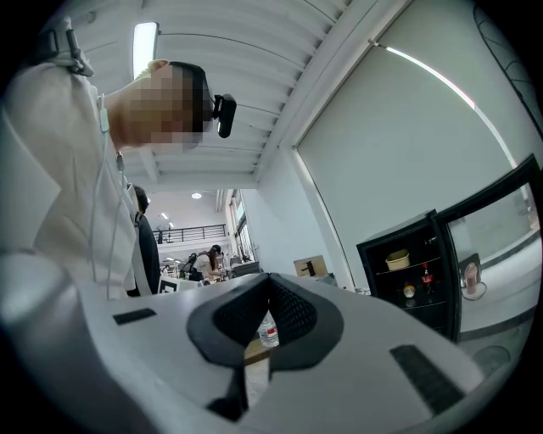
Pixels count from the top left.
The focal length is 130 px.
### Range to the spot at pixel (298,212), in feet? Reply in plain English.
From where the picture was taken, the spot at pixel (298,212) is about 5.5 ft away.

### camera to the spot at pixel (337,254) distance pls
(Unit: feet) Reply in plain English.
In camera coordinates, the spot at pixel (337,254) has a depth of 4.3 ft.

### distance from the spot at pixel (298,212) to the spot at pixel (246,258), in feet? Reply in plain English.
The Euclidean distance from the spot at pixel (298,212) to the spot at pixel (246,258) measures 7.4 ft.

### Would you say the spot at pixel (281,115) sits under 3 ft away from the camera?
no

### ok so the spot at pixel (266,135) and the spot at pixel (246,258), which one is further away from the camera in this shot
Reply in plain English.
Between the spot at pixel (266,135) and the spot at pixel (246,258), the greater distance from the camera belongs to the spot at pixel (246,258).

